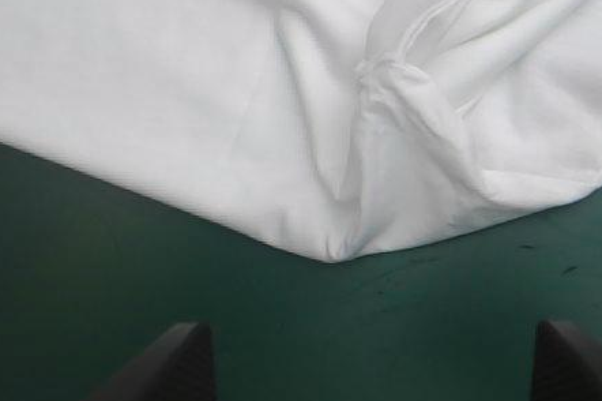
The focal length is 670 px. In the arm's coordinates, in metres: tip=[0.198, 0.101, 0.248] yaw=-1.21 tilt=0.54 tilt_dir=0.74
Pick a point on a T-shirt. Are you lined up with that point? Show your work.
T-shirt: pixel (198, 63)
Going straight down, the gripper lands at: (447, 322)
Gap right in the picture ~ -0.117 m
Gap up in the picture ~ 0.118 m
Picture right, in the arm's axes = (cos(yaw), sin(yaw)) = (cos(-1.21), sin(-1.21)) = (0.353, -0.936)
Picture up, in the arm's axes = (-sin(yaw), cos(yaw)) = (0.936, 0.353)
Move = gap right * picture right + gap up * picture up = -0.117 * (0.353, -0.936) + 0.118 * (0.936, 0.353) = (0.069, 0.151) m
Goal = tip + move = (0.198, 0.101) + (0.069, 0.151) = (0.267, 0.252) m
Length of the move = sqrt(0.069**2 + 0.151**2) = 0.166 m
Lined up (within 0.02 m)? 0.166 >= 0.02, so no
